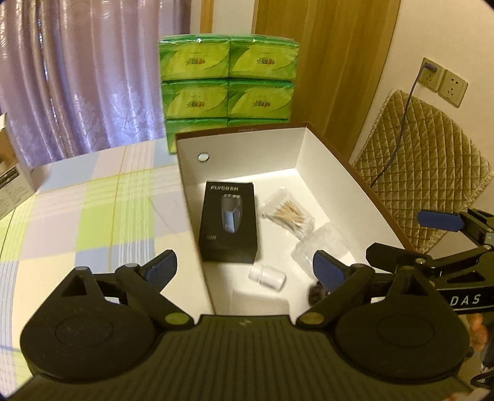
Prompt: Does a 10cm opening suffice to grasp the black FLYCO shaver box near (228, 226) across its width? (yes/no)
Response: yes

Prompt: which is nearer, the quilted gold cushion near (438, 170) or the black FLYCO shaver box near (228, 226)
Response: the black FLYCO shaver box

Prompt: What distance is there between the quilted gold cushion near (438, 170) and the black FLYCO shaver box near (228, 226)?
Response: approx. 60.7cm

